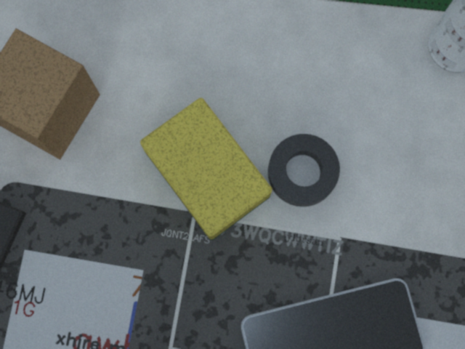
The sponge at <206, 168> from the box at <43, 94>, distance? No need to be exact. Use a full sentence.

The straight-line distance between the sponge at <206, 168> and the box at <43, 94> is 0.15m.

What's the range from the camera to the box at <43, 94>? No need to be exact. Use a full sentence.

In this image, the depth of the box at <43, 94> is roughly 0.65m.

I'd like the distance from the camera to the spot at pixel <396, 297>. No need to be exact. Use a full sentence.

In camera coordinates, the spot at pixel <396, 297> has a depth of 0.70m.

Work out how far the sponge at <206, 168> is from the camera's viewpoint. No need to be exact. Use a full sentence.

The distance from the camera to the sponge at <206, 168> is 0.69m.

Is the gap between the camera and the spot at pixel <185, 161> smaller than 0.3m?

no

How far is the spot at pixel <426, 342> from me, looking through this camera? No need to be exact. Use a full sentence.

Measured from the camera, the spot at pixel <426, 342> is 0.70m away.

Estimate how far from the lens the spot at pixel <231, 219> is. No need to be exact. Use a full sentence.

By my estimate, the spot at pixel <231, 219> is 0.68m from the camera.

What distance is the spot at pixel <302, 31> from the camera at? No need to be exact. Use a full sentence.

The estimated depth of the spot at pixel <302, 31> from the camera is 0.75m.

